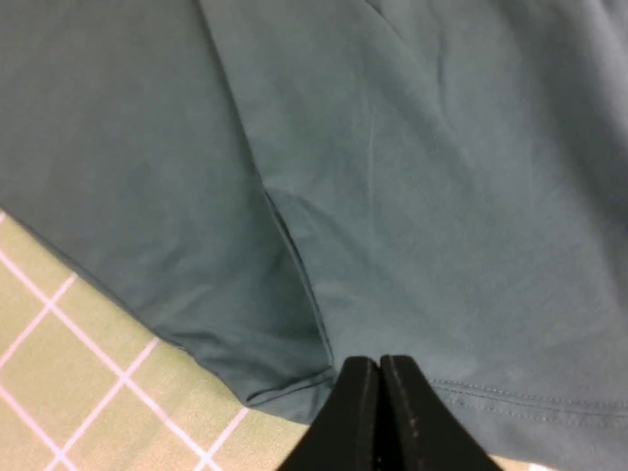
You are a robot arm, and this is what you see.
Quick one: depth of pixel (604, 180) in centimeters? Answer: 23.0
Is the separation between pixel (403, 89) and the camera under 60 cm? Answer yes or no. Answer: Yes.
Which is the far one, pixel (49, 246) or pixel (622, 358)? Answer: pixel (49, 246)
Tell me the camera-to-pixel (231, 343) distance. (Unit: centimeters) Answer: 25.1
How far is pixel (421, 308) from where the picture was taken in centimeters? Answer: 23.6
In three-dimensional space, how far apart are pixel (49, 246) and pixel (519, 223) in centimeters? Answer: 21.3
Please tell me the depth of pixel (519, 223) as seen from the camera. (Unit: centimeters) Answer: 23.5
